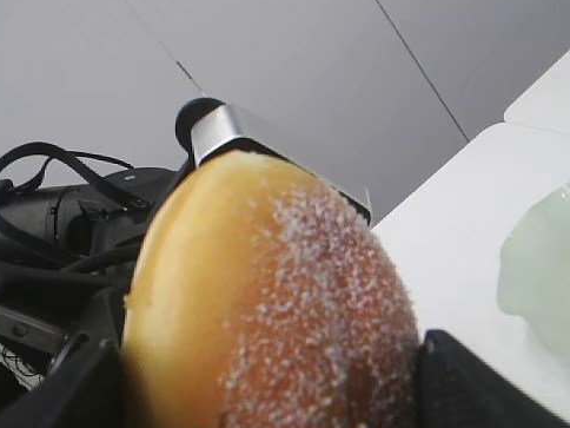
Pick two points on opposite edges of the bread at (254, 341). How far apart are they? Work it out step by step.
True size ~ 5.7 cm
Edges: (124, 341), (417, 341)
Size in the image = 417 - 124 = 293 px
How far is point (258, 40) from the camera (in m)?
1.190
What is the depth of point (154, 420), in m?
0.100
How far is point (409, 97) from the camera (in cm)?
131.6
